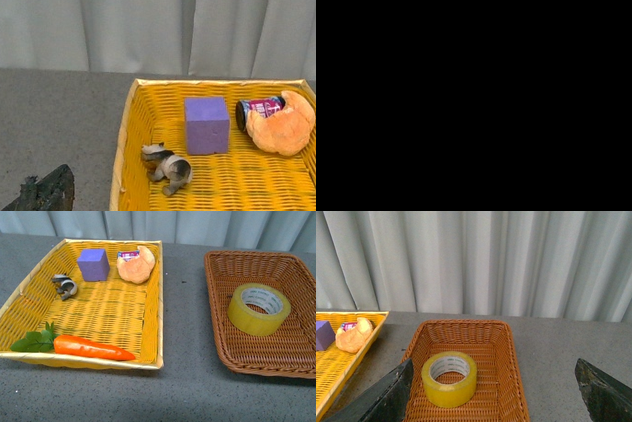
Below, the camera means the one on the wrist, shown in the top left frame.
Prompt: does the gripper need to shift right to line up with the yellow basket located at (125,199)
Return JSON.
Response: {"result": false}

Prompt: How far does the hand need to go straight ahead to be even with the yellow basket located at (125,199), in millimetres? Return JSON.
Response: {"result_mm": 201}

